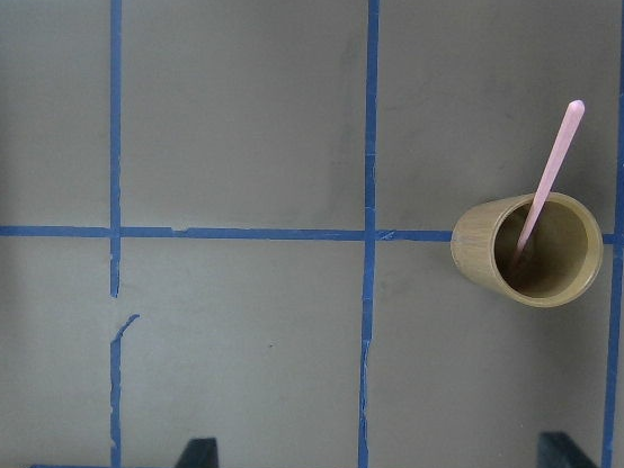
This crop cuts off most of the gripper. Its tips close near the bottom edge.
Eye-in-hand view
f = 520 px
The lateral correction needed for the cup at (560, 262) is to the right.
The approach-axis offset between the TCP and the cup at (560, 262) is 270 millimetres.
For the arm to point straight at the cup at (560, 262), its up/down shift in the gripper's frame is 24 millimetres up.
